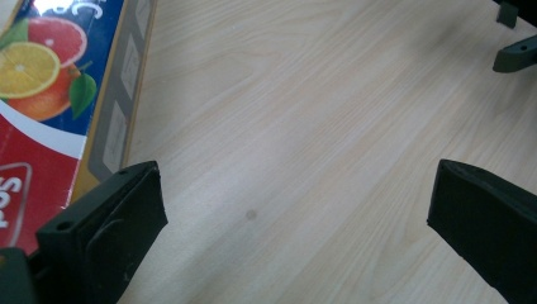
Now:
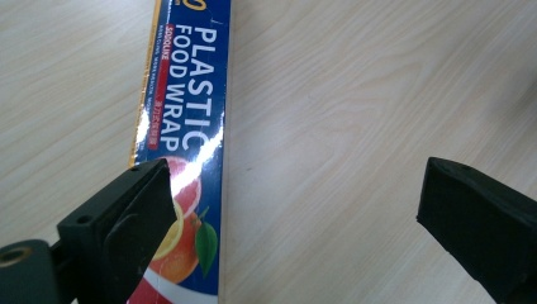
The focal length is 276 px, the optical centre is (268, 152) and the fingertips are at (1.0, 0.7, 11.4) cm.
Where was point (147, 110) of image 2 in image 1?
out of view
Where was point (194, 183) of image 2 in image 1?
[79, 41]
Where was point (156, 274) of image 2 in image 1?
[14, 111]
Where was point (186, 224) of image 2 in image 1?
[62, 73]
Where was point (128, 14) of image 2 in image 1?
out of view
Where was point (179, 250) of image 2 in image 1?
[48, 93]
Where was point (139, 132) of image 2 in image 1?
out of view
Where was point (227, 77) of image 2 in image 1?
out of view
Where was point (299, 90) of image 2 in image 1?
[222, 22]
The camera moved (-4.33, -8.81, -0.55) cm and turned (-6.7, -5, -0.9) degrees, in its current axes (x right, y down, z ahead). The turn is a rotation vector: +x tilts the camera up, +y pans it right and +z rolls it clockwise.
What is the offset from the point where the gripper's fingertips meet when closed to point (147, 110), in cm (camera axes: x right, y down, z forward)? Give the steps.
In image 1: out of view, so can't triangulate
Depth ~ 15.1 cm
Right of the camera = (x - centre x) * depth / focal length = (147 - 268) * 15.1 / 276 = -6.6 cm
Down from the camera = (y - centre y) * depth / focal length = (110 - 152) * 15.1 / 276 = -2.3 cm
Offset = (right, down, depth) - fingertips = (-6.6, -2.3, 15.1) - (1.0, 0.7, 11.4) = (-7.6, -3.0, 3.7) cm
Between the fingers? no
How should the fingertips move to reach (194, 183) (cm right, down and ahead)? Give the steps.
In image 1: (79, 41)
Lens distortion: small
Without the rotation = (79, 41) rotated by (6.7, 5, 0.9) degrees = (105, 6)
Shift in y = 6 - 183 = -177 px
Pixels from centre = 6 - 152 = -146 px
Depth = (focal length * move down - pixels from centre * move ahead) / shift = (276 * (-8.81) - (-146) * (-0.55)) / (-177) = (-2431.56 - 80.3) / (-177) = -2511.86 / (-177) = 14.2 cm
Right of the camera = (x - centre x) * depth / focal length = (194 - 268) * 14.2 / 276 = -3.8 cm
Down from the camera = (y - centre y) * depth / focal length = (183 - 152) * 14.2 / 276 = 1.6 cm
Offset = (right, down, depth) - fingertips = (-3.8, 1.6, 14.2) - (1.0, 0.7, 11.4) = (-4.8, 0.9, 2.8) cm
Between the fingers? no
